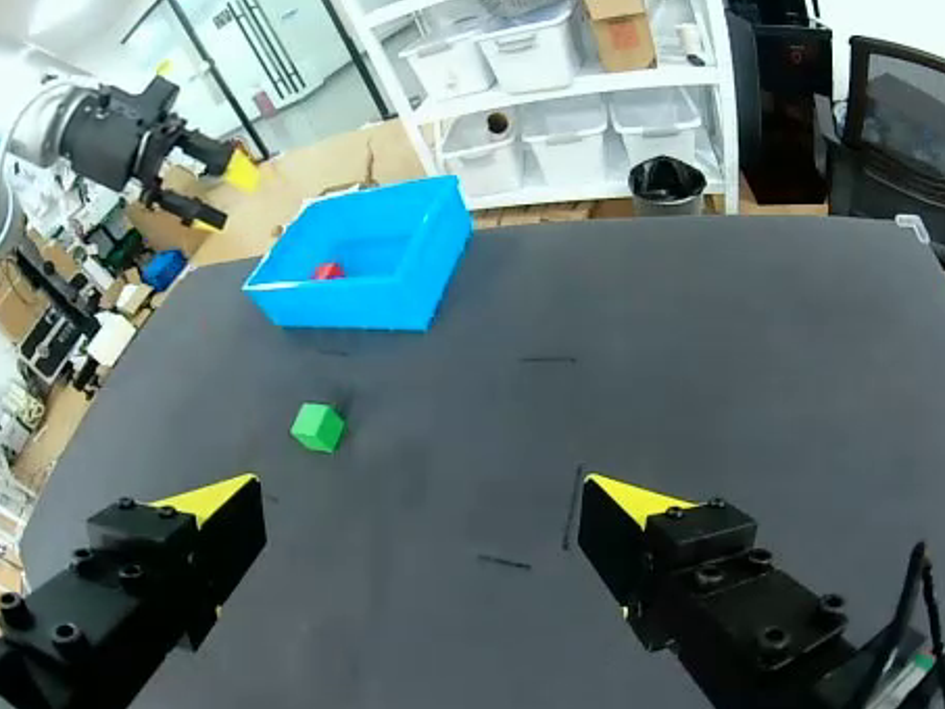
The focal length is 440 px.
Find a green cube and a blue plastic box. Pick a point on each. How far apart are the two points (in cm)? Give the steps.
Green cube: at (320, 428), depth ≈ 34.8 cm
Blue plastic box: at (357, 297), depth ≈ 40.7 cm
Gap across the image ≈ 11.4 cm
Depth gap = 40.7 - 34.8 = 5.9 cm
Total distance = √(gap across the image² + depth gap²) = √(11.4² + 5.9²) = 12.8 cm
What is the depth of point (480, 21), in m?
1.33
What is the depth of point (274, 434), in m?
0.40
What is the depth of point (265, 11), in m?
2.85
